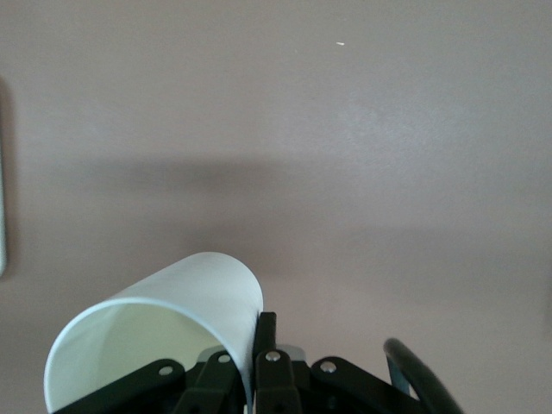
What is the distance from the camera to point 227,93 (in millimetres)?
303

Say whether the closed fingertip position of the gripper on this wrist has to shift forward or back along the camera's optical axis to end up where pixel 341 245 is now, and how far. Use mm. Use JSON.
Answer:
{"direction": "forward", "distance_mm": 154}

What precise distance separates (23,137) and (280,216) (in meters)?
0.262

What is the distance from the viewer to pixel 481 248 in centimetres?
30.9

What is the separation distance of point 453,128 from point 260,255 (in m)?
0.211

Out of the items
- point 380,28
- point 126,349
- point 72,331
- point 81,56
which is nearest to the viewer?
point 72,331

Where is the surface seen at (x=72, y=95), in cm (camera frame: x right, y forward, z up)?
(-19.4, 31.2, 10.7)

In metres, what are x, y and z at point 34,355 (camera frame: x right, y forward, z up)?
(-0.265, 0.359, -0.160)

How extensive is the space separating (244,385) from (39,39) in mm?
357

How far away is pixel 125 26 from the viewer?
0.983 ft

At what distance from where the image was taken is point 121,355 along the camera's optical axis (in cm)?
16.1

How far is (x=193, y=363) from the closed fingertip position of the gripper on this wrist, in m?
0.050

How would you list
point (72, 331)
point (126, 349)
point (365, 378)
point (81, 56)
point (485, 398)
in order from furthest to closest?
point (485, 398) > point (81, 56) > point (126, 349) > point (72, 331) > point (365, 378)

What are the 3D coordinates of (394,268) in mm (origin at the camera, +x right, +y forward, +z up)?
(111, 318, -58)

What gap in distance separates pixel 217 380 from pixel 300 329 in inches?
9.58

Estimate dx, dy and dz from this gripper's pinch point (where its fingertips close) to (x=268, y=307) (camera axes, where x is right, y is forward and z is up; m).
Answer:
(0.001, 0.168, -0.039)

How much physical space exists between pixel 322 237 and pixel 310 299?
6.4 cm

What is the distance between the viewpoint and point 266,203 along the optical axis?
0.316 meters

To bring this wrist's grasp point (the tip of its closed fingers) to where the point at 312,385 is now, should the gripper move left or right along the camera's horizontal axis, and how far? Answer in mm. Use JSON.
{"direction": "right", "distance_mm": 22}

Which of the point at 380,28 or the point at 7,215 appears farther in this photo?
the point at 7,215

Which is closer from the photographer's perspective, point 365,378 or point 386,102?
point 365,378

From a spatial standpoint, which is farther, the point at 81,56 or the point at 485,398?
the point at 485,398

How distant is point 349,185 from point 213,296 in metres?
0.204

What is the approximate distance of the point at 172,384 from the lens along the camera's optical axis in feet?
0.344

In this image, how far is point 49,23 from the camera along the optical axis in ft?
0.995

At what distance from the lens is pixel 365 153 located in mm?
303

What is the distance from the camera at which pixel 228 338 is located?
11.4 cm
